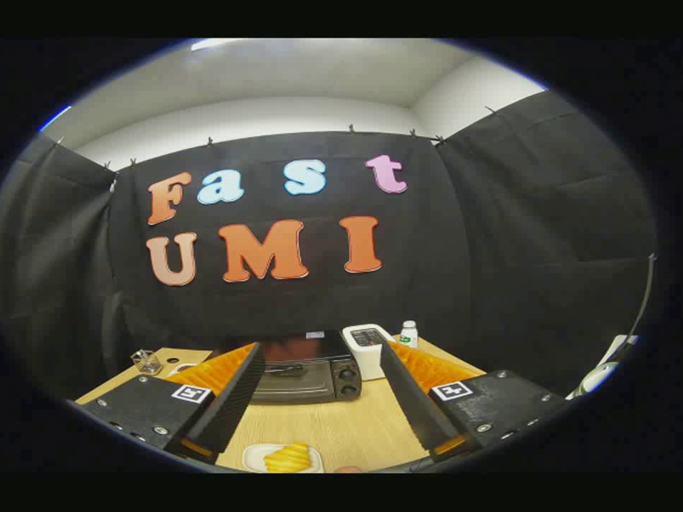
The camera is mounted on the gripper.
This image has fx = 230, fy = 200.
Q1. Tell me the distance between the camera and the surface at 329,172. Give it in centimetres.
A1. around 99.9 centimeters

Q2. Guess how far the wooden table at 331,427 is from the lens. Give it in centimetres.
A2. around 38.8 centimeters

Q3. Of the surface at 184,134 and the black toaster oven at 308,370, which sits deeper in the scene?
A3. the surface at 184,134

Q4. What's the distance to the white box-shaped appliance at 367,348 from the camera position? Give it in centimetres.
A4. around 56.6 centimeters

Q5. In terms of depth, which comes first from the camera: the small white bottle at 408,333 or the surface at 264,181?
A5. the small white bottle at 408,333

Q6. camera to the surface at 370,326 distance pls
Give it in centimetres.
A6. around 76.5 centimeters

